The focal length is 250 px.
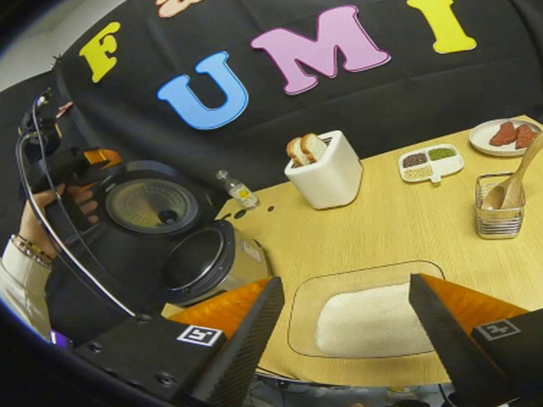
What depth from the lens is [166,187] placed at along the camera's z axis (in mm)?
477

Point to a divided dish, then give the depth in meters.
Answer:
(431, 163), 0.501 meters

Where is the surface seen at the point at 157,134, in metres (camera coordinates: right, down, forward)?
(-0.502, -0.307, 0.893)

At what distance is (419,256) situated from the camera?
1.168ft

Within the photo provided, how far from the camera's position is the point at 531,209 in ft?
0.78

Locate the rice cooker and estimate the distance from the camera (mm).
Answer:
[201,262], 445 mm

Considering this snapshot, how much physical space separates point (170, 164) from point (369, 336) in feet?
3.21

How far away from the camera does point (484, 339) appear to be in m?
0.05

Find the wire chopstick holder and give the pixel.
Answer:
(499, 218)

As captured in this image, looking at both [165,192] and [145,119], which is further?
[145,119]

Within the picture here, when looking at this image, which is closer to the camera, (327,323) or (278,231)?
(327,323)

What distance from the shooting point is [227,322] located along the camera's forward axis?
100 mm

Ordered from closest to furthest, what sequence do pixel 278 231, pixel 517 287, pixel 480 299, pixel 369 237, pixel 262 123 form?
pixel 480 299 → pixel 517 287 → pixel 369 237 → pixel 278 231 → pixel 262 123

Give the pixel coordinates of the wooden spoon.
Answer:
(519,169)

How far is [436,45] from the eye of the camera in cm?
44.2

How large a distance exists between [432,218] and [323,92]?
53.7 cm

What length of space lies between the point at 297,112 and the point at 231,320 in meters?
0.77

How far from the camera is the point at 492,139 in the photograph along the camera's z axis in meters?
0.40

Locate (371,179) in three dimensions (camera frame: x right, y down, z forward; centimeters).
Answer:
(26.6, -7.5, 61.9)

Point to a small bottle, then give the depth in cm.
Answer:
(236, 189), 81.6 cm

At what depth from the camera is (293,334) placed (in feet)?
1.24

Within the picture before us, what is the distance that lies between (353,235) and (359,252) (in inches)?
2.24
